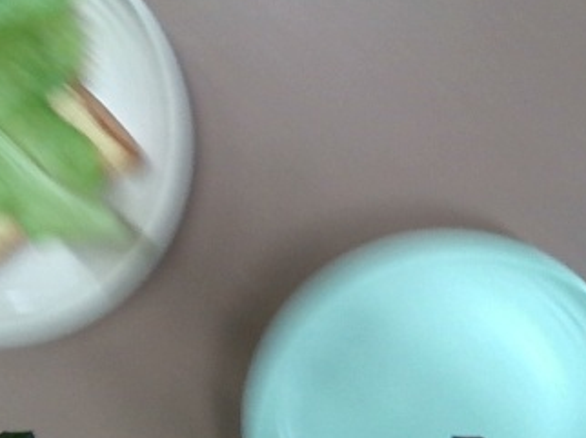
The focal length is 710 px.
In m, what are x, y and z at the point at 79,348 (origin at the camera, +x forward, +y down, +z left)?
(0.366, 0.067, 0.111)

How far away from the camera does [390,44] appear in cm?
33.8

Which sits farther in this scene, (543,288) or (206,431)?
(206,431)

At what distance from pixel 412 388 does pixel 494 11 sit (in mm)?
192

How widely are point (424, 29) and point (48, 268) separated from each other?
0.720 ft

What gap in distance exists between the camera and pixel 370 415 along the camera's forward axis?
1.200ft

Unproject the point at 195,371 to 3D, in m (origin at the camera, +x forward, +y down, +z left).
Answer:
(0.368, 0.079, 0.050)

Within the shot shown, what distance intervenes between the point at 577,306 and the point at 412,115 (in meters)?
0.12

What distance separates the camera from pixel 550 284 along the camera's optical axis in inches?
13.47

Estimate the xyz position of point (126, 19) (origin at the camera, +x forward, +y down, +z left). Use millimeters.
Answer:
(316, -91, 75)

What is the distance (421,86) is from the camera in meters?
0.34

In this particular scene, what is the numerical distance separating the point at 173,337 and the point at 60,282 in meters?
0.06

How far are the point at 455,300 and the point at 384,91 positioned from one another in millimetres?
110

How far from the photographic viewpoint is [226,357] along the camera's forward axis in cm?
36.7

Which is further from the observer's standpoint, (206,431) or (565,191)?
(206,431)

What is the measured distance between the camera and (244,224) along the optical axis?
35.3 cm

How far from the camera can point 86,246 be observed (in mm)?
347

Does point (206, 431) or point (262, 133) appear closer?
point (262, 133)

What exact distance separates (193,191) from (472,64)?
0.15 meters

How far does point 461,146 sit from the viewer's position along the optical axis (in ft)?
1.14

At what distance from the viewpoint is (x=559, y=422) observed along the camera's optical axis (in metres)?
0.36
